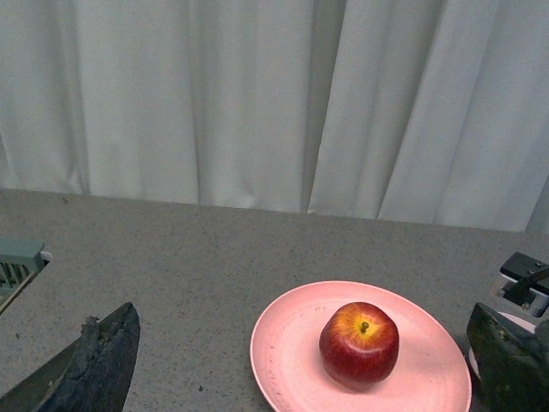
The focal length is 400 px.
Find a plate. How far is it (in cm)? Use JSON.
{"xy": [412, 411], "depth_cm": 39.0}
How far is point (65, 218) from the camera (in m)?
0.678
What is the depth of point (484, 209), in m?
0.690
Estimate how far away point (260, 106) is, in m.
0.629
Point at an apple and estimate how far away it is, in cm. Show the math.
Position in the image: (359, 342)
Endpoints: (331, 377), (386, 316)
Span in pixels = sqrt((386 - 331)^2 + (377 - 316)^2) = 82 px
Physical span: about 8.1 cm
Depth = focal length * physical span / span in pixels = 400 * 8.1 / 82 = 39.5 cm
